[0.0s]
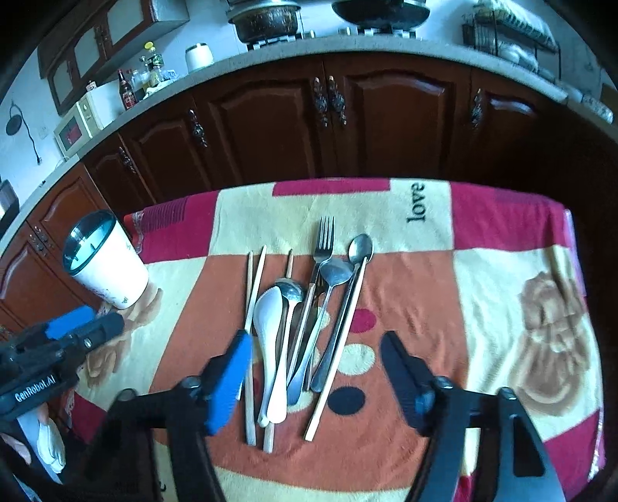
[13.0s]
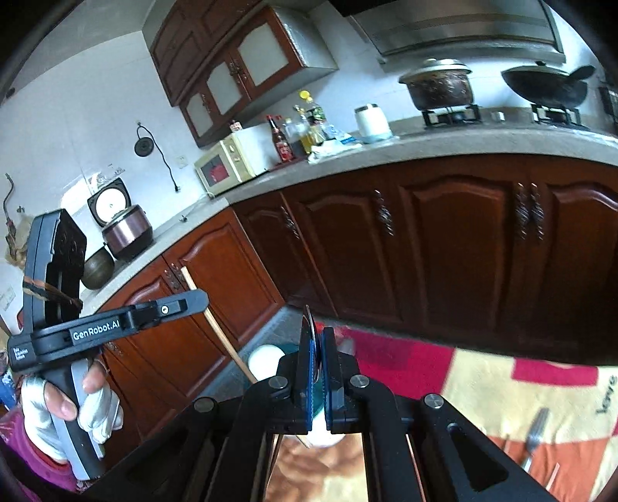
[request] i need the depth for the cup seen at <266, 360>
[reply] 30.6 cm
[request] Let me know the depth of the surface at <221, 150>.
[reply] 114.3 cm
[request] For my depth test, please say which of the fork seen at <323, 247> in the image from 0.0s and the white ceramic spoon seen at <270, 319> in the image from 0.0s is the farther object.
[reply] the fork
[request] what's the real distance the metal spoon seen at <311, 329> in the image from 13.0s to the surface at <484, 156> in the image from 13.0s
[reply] 55.2 cm
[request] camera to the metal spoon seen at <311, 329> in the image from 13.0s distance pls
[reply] 11.3 cm
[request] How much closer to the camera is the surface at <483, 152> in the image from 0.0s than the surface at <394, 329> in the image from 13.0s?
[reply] 47.2 cm
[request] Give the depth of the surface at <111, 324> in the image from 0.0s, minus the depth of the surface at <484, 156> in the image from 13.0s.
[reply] -25.7 cm
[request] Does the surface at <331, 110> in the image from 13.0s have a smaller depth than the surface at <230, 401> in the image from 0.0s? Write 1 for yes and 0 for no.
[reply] 0
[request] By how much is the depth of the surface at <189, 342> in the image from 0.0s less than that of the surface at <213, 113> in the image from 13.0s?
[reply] 88.3 cm
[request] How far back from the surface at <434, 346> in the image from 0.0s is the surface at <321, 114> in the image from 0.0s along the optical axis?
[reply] 34.6 cm
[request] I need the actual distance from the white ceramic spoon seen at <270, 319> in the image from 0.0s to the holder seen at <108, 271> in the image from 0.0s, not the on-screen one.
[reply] 25.4 cm
